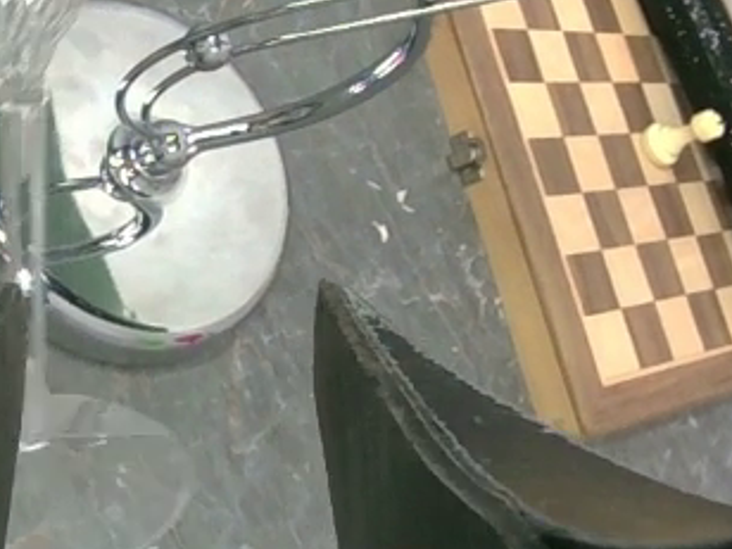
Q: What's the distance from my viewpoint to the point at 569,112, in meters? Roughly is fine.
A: 0.57 m.
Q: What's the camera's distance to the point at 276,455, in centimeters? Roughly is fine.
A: 41 cm.
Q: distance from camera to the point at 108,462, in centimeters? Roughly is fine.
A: 35 cm.
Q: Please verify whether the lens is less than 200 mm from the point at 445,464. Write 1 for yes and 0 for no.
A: 1
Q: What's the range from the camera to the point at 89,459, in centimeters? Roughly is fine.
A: 35 cm.
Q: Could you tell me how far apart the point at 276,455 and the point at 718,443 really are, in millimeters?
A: 304 mm.
